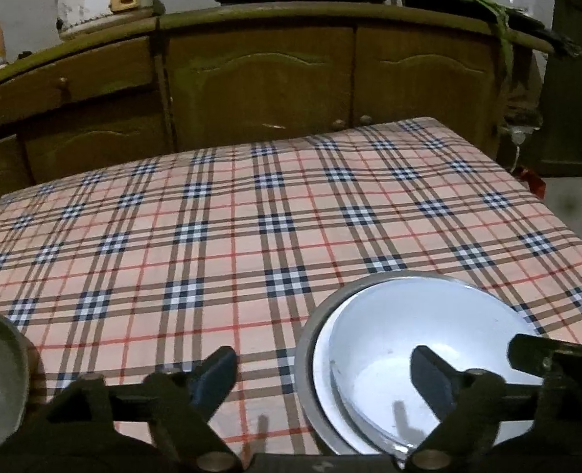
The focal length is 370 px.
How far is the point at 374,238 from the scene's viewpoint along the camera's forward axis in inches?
15.61

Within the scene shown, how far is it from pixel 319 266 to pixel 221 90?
49.2 centimetres

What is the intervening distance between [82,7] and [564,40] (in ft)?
3.834

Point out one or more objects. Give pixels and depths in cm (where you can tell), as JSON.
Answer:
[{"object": "wooden cabinet", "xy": [258, 77], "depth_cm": 68.3}, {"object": "larger white bowl", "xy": [324, 370]}, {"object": "table", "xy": [248, 228], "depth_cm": 41.9}]

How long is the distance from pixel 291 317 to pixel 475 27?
0.730 meters

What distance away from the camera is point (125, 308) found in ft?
1.058

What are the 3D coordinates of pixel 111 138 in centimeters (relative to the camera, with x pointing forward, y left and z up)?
(71.6, 39.5, 21.9)

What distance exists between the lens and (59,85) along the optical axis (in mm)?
594

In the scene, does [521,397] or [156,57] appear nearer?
[521,397]

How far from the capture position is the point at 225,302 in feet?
1.063

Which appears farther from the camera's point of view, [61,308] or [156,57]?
[156,57]

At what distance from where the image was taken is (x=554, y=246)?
361mm

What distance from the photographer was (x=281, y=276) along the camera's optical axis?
0.349m

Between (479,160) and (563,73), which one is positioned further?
(563,73)

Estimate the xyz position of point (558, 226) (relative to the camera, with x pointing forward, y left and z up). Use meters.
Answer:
(0.389, -0.350, 0.021)

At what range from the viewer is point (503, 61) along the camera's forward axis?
2.134ft

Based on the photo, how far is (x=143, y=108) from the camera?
2.274 feet

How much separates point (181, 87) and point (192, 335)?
0.561 m
